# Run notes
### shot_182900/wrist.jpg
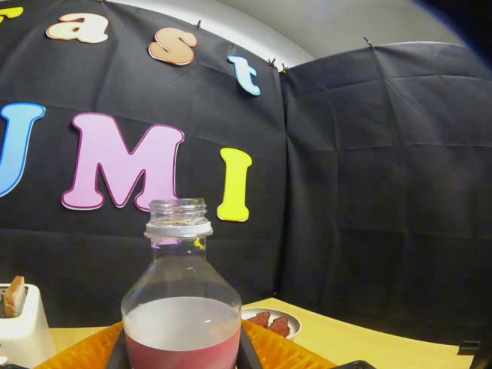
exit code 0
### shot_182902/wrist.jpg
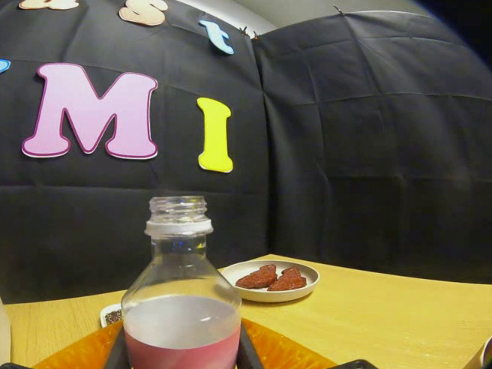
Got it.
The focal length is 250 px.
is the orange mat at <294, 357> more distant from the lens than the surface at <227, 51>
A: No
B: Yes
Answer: A: No
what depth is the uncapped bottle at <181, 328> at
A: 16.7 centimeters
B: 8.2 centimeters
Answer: B: 8.2 centimeters
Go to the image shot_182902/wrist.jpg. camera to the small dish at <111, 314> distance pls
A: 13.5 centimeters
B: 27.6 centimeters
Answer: B: 27.6 centimeters
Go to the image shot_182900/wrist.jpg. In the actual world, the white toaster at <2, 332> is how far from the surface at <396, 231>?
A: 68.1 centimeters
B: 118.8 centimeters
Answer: B: 118.8 centimeters
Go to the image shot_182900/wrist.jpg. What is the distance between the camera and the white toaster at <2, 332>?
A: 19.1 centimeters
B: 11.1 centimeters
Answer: B: 11.1 centimeters
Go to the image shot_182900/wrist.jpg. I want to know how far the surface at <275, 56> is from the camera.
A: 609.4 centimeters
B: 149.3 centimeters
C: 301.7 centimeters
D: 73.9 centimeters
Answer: B: 149.3 centimeters
